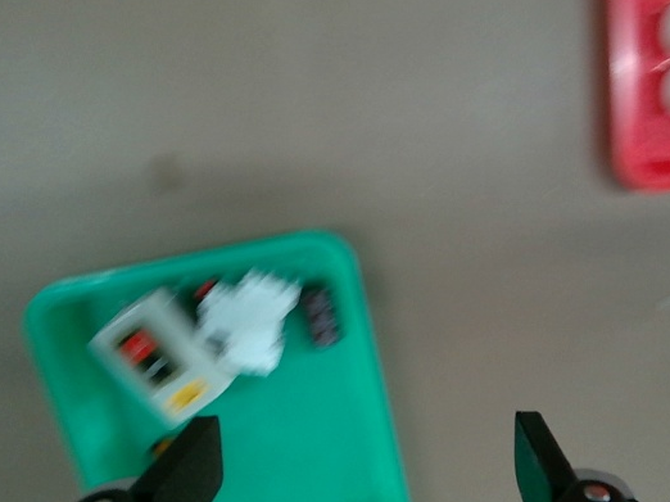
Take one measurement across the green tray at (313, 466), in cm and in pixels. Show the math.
True span ≈ 26.4 cm
Edge pixels: (68, 442), (382, 377)
Apparent span = sqrt((382 - 68)^2 + (442 - 377)^2) = 321 px
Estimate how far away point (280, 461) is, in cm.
46.7
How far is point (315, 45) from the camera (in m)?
0.39
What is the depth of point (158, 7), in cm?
37.3
